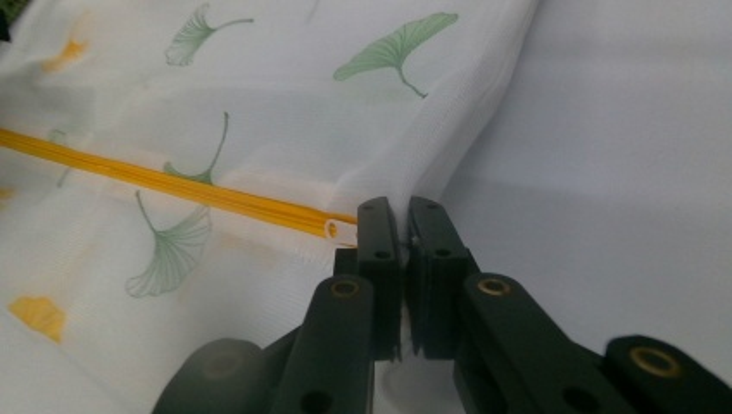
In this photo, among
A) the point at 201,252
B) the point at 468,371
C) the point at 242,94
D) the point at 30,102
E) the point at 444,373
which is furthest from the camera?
the point at 30,102

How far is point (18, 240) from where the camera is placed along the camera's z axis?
22.1 centimetres

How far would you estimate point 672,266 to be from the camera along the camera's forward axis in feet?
0.372

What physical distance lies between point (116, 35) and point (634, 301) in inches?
13.55

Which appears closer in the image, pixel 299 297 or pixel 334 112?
pixel 299 297

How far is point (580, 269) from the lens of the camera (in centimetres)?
12.1

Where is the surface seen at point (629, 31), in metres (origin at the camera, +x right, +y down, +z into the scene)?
(0.102, -0.067, 0.144)

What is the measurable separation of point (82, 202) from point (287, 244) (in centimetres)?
14.5

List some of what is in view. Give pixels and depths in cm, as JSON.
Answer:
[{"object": "zipper", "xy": [173, 183], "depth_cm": 19.1}]

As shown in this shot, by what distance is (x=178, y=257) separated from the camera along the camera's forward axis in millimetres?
175

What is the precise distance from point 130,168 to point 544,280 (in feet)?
0.700

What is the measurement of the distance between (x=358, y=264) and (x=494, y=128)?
0.293 ft

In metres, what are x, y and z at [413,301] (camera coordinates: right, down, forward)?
(0.011, 0.022, 0.085)

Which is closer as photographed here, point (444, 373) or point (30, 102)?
point (444, 373)

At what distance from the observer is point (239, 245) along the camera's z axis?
165mm

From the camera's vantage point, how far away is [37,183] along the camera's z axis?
236 mm

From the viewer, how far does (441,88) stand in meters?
0.144

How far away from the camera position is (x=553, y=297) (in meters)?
0.121
